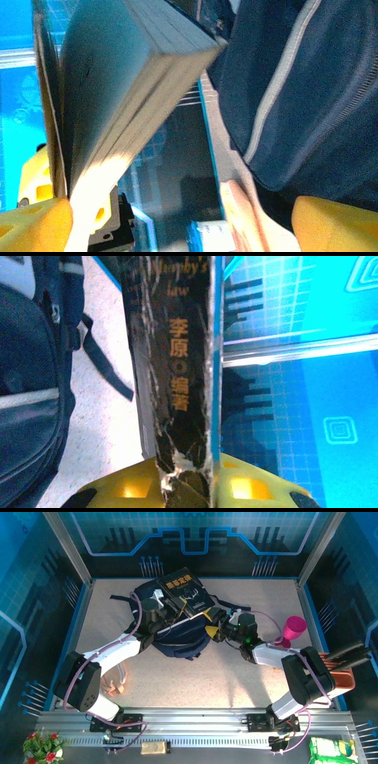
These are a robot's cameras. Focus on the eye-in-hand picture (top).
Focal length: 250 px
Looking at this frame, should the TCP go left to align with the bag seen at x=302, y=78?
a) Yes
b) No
b
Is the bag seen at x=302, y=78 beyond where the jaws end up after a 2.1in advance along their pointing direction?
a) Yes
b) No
a
